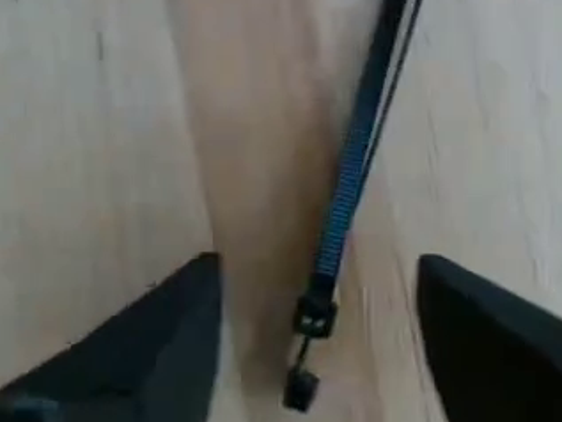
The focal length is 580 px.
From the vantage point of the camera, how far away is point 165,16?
0.118 metres

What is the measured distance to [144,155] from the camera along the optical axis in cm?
12.0

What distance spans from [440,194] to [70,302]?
0.083m

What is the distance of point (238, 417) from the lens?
0.412ft

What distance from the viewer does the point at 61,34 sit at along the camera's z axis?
0.116m

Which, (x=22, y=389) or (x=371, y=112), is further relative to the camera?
(x=371, y=112)

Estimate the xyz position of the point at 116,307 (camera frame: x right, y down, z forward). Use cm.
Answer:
(-3.5, 2.0, 12.1)

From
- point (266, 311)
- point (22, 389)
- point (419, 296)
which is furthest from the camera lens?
point (266, 311)

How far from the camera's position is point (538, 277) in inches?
5.12

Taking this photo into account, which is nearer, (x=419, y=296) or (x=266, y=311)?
(x=419, y=296)

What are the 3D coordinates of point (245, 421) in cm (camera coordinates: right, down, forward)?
(-0.8, 4.5, 12.6)

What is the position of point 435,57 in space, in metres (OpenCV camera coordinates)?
(0.034, -0.033, 0.124)

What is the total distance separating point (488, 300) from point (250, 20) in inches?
2.90

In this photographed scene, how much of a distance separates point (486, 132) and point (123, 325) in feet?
0.295

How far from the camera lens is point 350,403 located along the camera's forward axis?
0.419ft

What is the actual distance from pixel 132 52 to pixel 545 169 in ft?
0.307

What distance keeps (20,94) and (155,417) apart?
0.081 meters

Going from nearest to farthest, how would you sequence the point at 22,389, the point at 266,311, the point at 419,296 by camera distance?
the point at 22,389 → the point at 419,296 → the point at 266,311

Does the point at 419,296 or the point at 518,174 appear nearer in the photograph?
the point at 419,296

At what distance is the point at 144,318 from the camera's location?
76 mm

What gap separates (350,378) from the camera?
12.7 centimetres

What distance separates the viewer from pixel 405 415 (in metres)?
0.129
